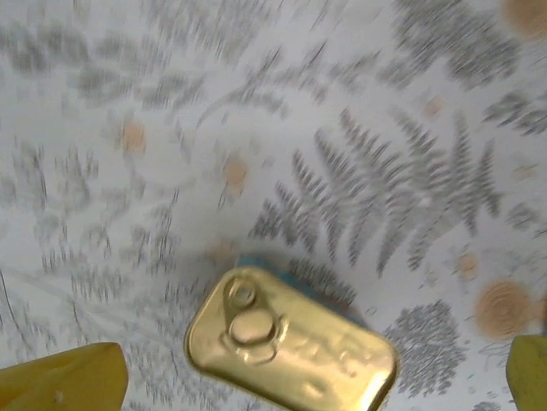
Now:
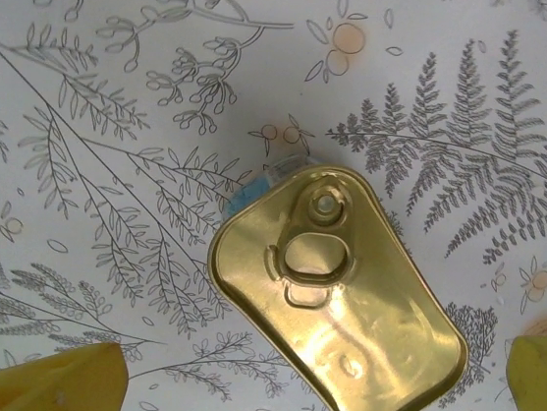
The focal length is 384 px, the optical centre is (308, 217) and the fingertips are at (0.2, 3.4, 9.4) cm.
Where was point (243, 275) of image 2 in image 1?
[214, 358]
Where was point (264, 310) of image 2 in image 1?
[240, 375]
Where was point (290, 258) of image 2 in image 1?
[237, 335]
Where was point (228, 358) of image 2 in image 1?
out of view
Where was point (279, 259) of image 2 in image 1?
[231, 339]
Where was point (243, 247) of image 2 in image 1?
[206, 340]
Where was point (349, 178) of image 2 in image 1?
[249, 272]
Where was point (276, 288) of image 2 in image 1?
[239, 358]
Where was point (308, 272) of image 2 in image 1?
[253, 340]
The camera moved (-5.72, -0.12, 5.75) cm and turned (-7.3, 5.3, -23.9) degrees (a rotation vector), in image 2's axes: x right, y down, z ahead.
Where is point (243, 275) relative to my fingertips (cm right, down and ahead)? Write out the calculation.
In image 1: (214, 358)
Lens distortion: small
Corrected for the turn = (214, 358) rotated by (7.3, -5.3, 23.9) degrees = (140, 253)
Parallax in x = 140 − 243 = -103 px
Pixels from centre = 140 − 308 = -168 px
Depth = (focal length × move right − pixels from centre × move ahead) / parallax = (384 × (-5.72) − (-168) × 5.75) / (-103) = (-2196.48 − (-966)) / (-103) = -1230.48 / (-103) = 11.9 cm
Right of the camera = (x − centre x) × depth / focal length = (243 − 308) × 11.9 / 384 = -2.0 cm
Down from the camera = (y − centre y) × depth / focal length = (275 − 217) × 11.9 / 384 = 1.8 cm
Offset = (right, down, depth) − fingertips = (-2.0, 1.8, 11.9) − (0.2, 3.4, 9.4) = (-2.2, -1.6, 2.5) cm
If I closed now, would that point be between the fingertips? no
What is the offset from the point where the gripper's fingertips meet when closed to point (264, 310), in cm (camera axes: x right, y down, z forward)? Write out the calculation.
In image 1: (240, 375)
Lens distortion: small
Corrected for the turn = (240, 375) rotated by (7.3, -5.3, 23.9) degrees = (159, 278)
Parallax in x = 159 − 264 = -105 px
Pixels from centre = 159 − 308 = -149 px
Depth = (focal length × move right − pixels from centre × move ahead) / parallax = (384 × (-5.72) − (-149) × 5.75) / (-105) = (-2196.48 − (-856.75)) / (-105) = -1339.73 / (-105) = 12.8 cm
Right of the camera = (x − centre x) × depth / focal length = (264 − 308) × 12.8 / 384 = -1.5 cm
Down from the camera = (y − centre y) × depth / focal length = (310 − 217) × 12.8 / 384 = 3.1 cm
Offset = (right, down, depth) − fingertips = (-1.5, 3.1, 12.8) − (0.2, 3.4, 9.4) = (-1.7, -0.3, 3.4) cm
If I closed now, would that point be between the fingertips? no
